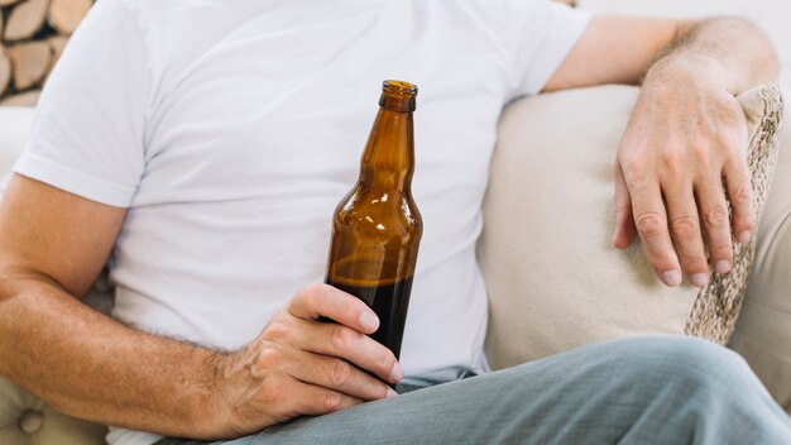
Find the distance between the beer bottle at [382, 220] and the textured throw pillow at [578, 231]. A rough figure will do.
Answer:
19 cm
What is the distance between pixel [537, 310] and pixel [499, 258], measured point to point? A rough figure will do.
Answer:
7 cm
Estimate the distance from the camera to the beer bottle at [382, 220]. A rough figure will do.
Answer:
80 cm
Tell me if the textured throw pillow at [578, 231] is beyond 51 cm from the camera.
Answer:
yes
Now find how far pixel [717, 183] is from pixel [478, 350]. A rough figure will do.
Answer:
25 cm
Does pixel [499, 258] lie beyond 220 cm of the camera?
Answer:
no
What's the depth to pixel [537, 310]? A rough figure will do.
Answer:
93 cm
